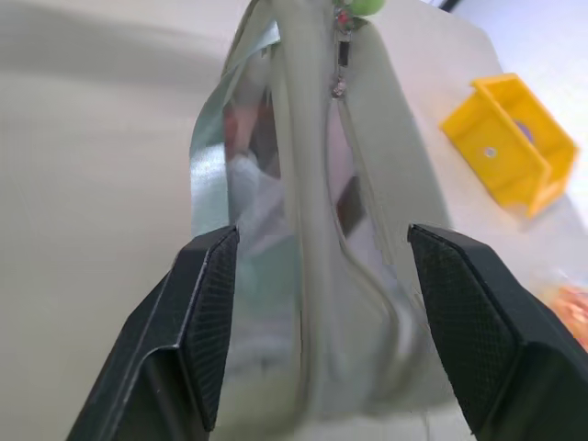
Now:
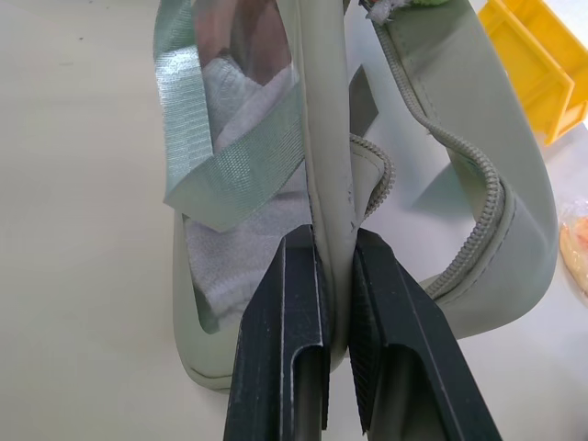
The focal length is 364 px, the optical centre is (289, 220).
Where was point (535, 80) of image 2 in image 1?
[516, 160]
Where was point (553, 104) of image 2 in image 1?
[531, 183]
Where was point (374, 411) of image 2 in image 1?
on the gripper
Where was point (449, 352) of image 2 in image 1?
on the gripper
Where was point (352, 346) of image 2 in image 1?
on the gripper
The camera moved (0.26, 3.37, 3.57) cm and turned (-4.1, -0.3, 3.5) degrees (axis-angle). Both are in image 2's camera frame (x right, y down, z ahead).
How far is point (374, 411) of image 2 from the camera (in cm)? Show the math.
Match in image 1: it moves with the camera, so can't triangulate
Depth ≈ 6.4 cm
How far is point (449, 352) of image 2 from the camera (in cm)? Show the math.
Match in image 1: it moves with the camera, so can't triangulate
Depth ≈ 5.9 cm
